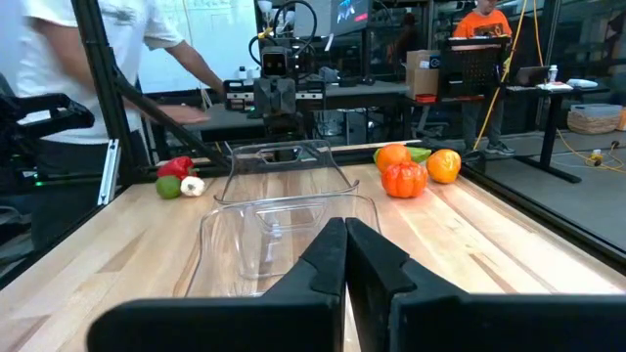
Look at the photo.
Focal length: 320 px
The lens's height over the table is 249 mm.
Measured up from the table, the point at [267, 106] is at 177 mm.
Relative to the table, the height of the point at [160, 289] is 0 mm.
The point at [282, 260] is 0 mm above the table.
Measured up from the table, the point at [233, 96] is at 188 mm.
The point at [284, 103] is 176 mm above the table.
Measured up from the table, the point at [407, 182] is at 31 mm.
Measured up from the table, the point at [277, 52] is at 258 mm.
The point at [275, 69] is 230 mm above the table.
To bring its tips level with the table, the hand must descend 192 mm.
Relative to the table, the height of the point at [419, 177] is 34 mm.
